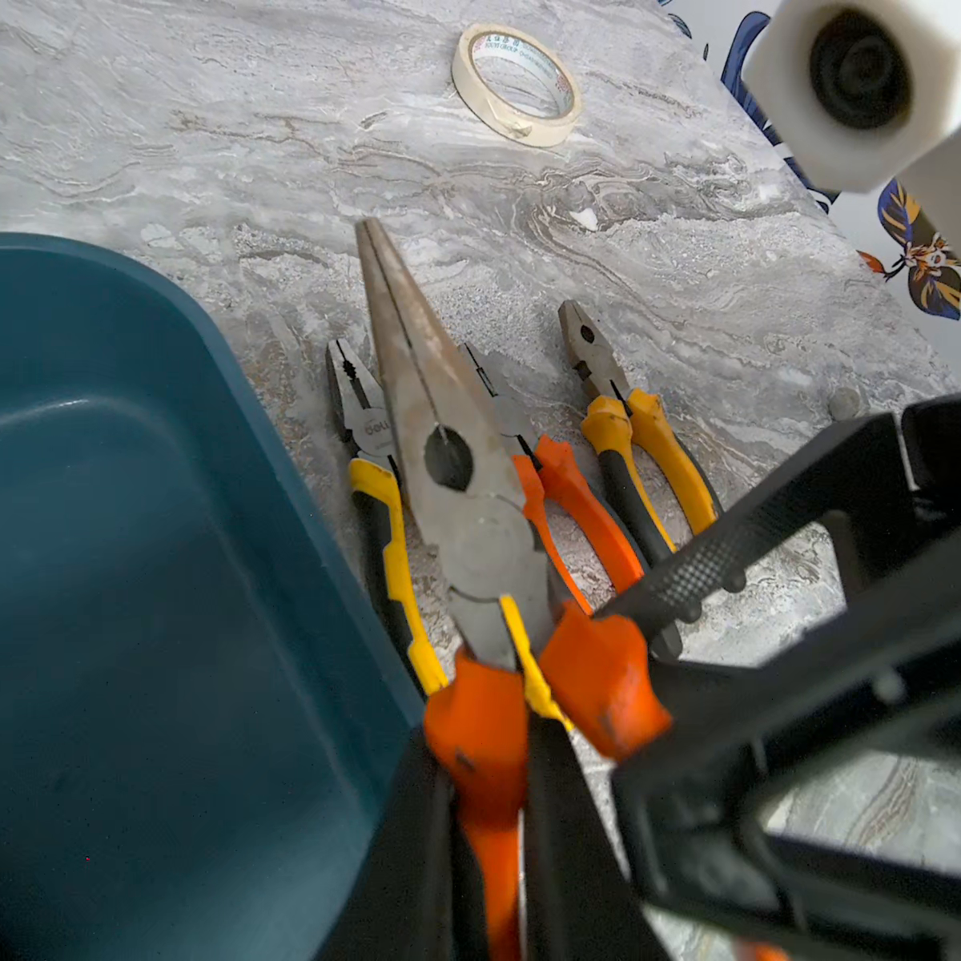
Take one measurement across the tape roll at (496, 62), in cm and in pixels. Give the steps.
True size ~ 9.2 cm
Edges: (459, 40), (571, 130)
Size in the image = sqrt((571 - 459)**2 + (130 - 40)**2) = 144 px
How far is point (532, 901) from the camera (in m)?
0.07
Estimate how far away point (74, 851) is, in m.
0.15
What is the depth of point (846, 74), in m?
0.08
